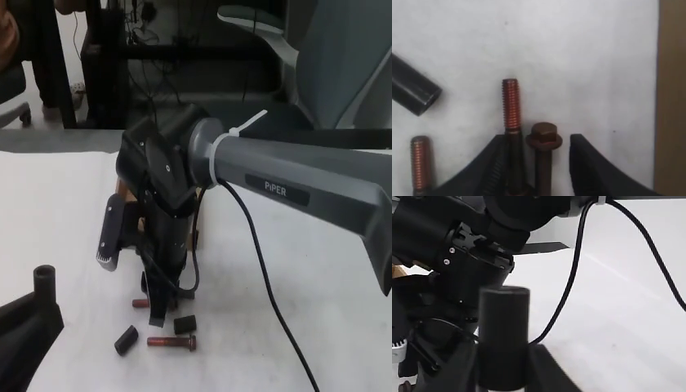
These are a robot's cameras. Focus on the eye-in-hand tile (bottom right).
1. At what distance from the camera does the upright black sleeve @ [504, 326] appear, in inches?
4.4 in
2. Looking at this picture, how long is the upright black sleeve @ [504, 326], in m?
0.035 m
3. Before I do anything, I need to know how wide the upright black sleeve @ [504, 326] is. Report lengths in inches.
0.7 in
